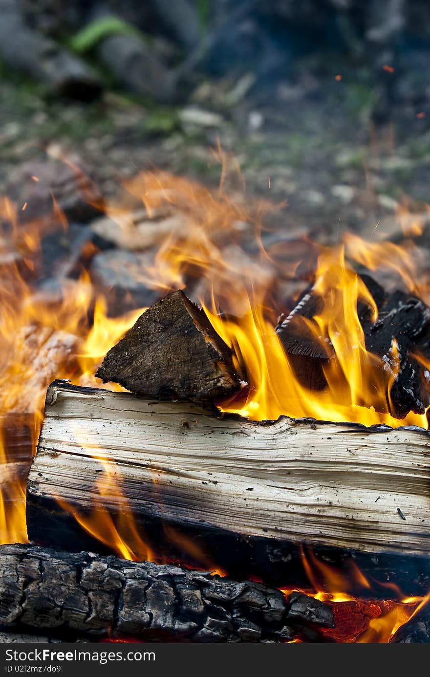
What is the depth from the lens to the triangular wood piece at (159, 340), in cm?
148.4
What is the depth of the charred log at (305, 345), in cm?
152.5
